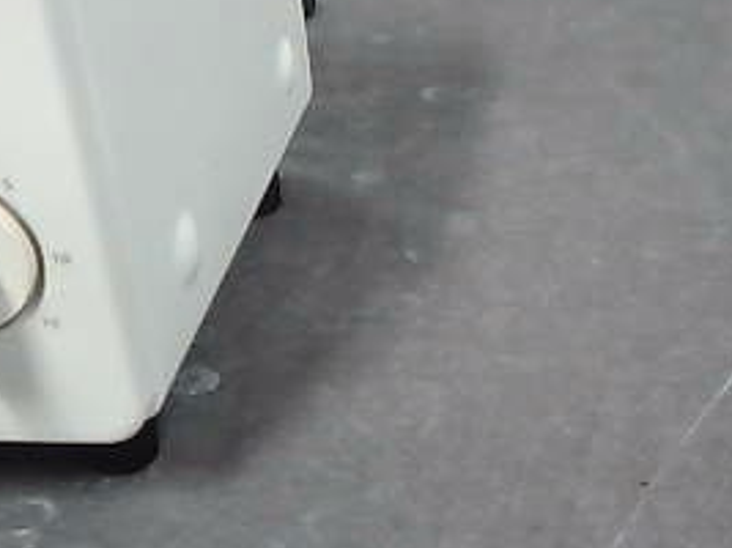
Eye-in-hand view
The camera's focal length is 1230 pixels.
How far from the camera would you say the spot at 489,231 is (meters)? 0.433 meters
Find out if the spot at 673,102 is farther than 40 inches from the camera no
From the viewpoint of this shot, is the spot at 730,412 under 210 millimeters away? no
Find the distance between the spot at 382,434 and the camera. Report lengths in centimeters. 33.8 centimeters
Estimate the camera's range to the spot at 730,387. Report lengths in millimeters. 342 millimeters
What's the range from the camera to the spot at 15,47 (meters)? 0.249 meters
